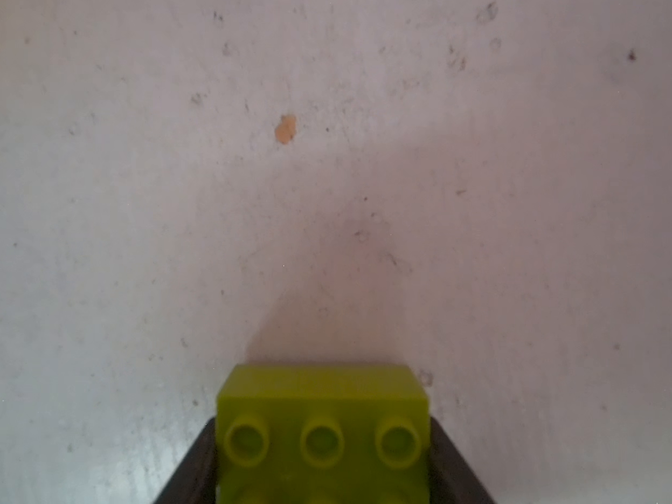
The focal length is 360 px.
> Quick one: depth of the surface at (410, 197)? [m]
0.103 meters.
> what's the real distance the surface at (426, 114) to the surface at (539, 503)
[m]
0.109 meters.
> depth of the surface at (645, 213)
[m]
0.107 meters.
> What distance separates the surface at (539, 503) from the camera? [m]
0.112 meters.
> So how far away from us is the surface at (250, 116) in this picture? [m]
0.098 meters.
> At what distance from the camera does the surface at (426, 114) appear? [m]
0.101 meters.
